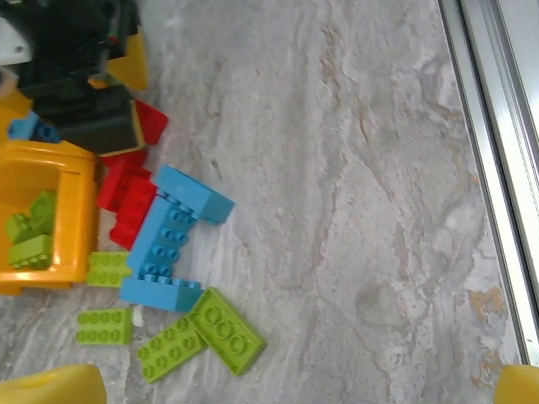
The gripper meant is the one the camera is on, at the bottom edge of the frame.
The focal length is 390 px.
**Question:** Measure how far the aluminium rail seen at (528, 150) is from the gripper's fingertips. (in m) Digits only.
**Answer:** 0.211

